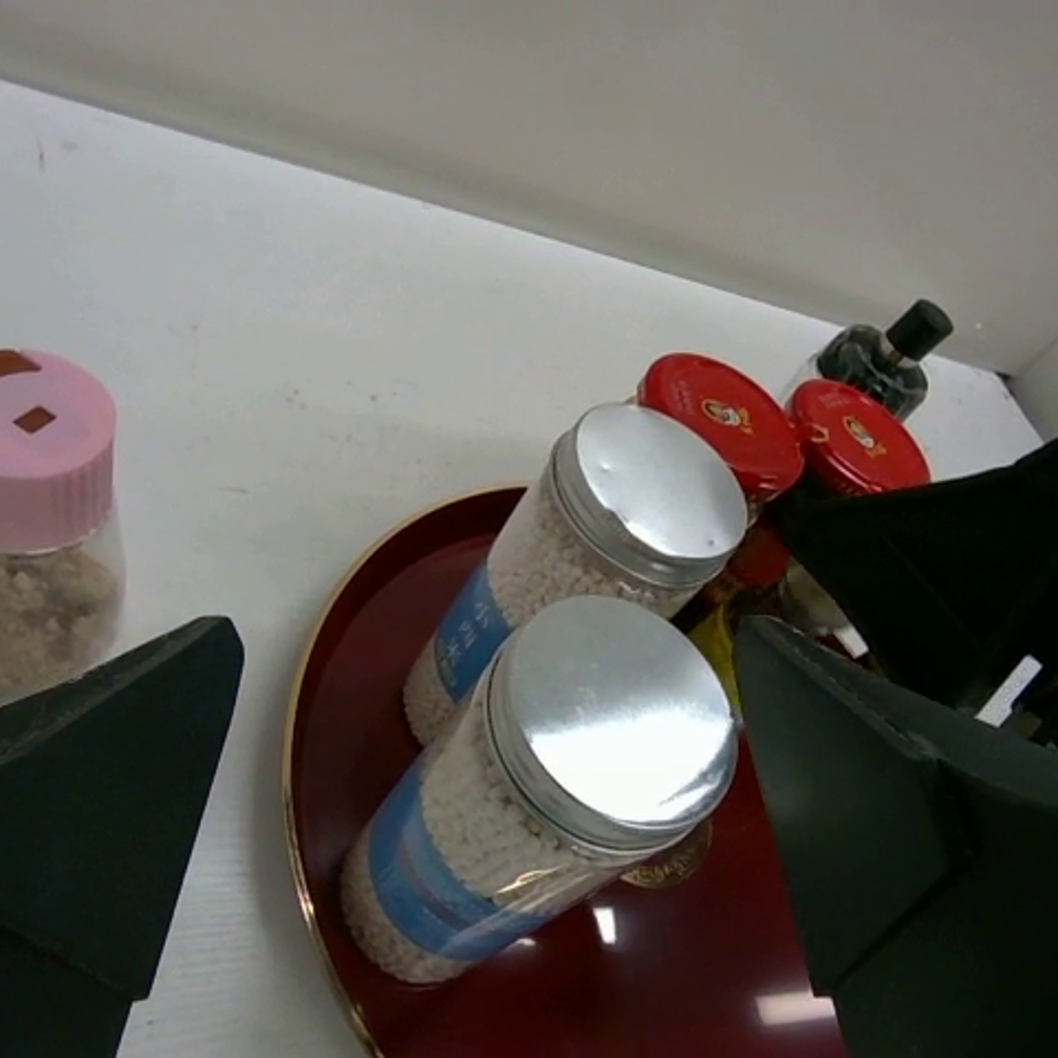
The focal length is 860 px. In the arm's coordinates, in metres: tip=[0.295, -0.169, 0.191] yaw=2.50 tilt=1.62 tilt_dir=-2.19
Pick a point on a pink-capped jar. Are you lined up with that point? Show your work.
Pink-capped jar: pixel (16, 519)
Where the gripper would land if lowered straight down: (260, 941)
Error right in the picture ~ -0.097 m
Error up in the picture ~ 0.067 m
Picture right, in the arm's axes = (cos(yaw), sin(yaw)) = (cos(2.50), sin(2.50)) = (-0.801, 0.598)
Picture up, in the arm's axes = (-sin(yaw), cos(yaw)) = (-0.598, -0.801)
Move = error right * picture right + error up * picture up = -0.097 * (-0.801, 0.598) + 0.067 * (-0.598, -0.801) = (0.038, -0.112) m
Goal = tip + move = (0.295, -0.169) + (0.038, -0.112) = (0.333, -0.281) m
Distance to move = sqrt(0.038**2 + (-0.112)**2) = 0.118 m
Lined up (within 0.02 m)? 0.118 >= 0.02, so no
